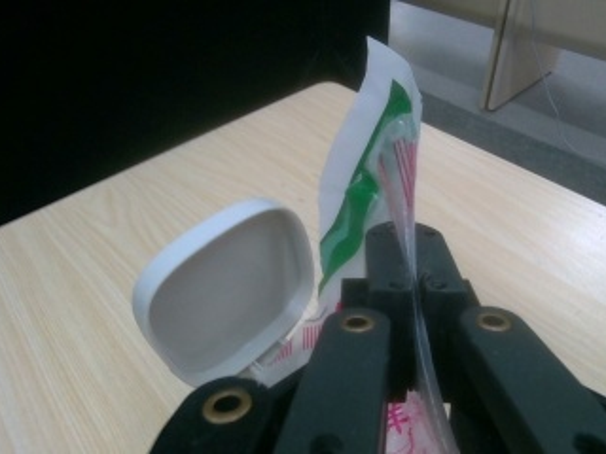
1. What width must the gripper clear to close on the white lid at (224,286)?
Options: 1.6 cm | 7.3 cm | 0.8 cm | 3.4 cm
7.3 cm
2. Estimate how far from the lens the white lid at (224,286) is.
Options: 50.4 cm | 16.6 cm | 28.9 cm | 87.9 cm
16.6 cm
